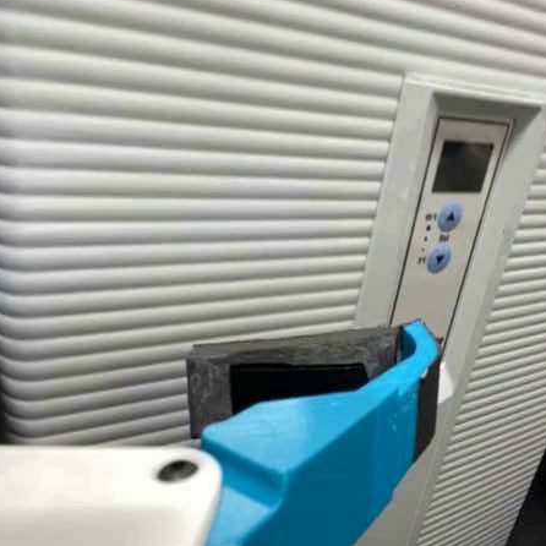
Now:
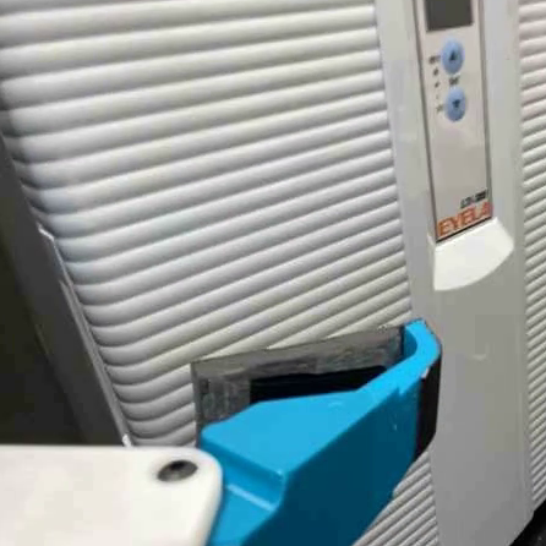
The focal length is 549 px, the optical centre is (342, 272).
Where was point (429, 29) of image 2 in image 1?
[433, 190]
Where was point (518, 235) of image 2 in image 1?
[461, 381]
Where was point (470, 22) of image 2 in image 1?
[479, 191]
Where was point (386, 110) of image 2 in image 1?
[368, 252]
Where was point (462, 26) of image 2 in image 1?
[469, 192]
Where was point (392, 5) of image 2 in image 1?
[407, 167]
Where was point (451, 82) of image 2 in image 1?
[441, 238]
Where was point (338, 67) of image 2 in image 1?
[335, 208]
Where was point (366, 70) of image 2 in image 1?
[362, 215]
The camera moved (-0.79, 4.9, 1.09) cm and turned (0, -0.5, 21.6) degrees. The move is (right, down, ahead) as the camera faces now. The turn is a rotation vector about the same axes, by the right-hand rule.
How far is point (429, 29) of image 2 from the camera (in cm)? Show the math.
Same point in image 1: (433, 190)
Lens distortion: small
With the camera's turn undone = (433, 190) rotated by (0, 0.5, -21.6) degrees = (401, 161)
Shift in y = 161 - 29 = 132 px
Pixels from centre = 161 - 272 = -111 px
Depth = (focal length * move down - pixels from centre * move ahead) / shift = (549 * 4.9 - (-111) * 1.09) / 132 = (2690.1 - (-120.99)) / 132 = 2811.09 / 132 = 21.3 cm
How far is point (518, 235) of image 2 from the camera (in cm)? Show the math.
Same point in image 1: (461, 381)
Lens distortion: small
With the camera's turn undone = (461, 381) rotated by (0, 0.5, -21.6) degrees = (498, 329)
Shift in y = 329 - 235 = 94 px
Pixels from centre = 329 - 272 = 57 px
Depth = (focal length * move down - pixels from centre * move ahead) / shift = (549 * 4.9 - 57 * 1.09) / 94 = (2690.1 - 62.13) / 94 = 2627.97 / 94 = 28.0 cm
